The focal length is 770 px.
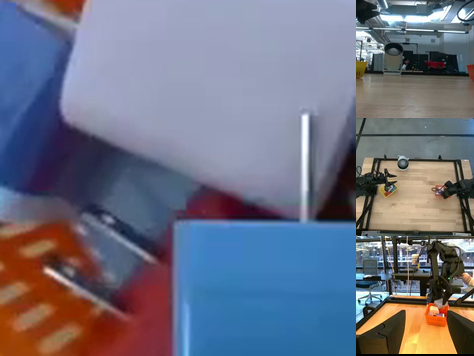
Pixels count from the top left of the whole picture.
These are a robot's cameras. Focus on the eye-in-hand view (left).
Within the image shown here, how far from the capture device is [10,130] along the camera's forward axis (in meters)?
0.137

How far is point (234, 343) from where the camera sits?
93 mm

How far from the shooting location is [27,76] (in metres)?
0.137

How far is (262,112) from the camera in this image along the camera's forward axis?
0.370 feet

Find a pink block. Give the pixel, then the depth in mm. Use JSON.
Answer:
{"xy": [223, 53], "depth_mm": 112}

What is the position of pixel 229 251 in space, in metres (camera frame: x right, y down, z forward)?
(0.007, 0.009, 0.094)

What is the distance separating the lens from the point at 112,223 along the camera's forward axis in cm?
15.2

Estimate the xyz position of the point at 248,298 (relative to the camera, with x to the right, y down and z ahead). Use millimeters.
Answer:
(9, 15, 93)

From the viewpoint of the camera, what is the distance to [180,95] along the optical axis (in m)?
0.115

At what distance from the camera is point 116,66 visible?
116 mm

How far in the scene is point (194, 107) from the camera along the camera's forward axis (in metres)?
0.115
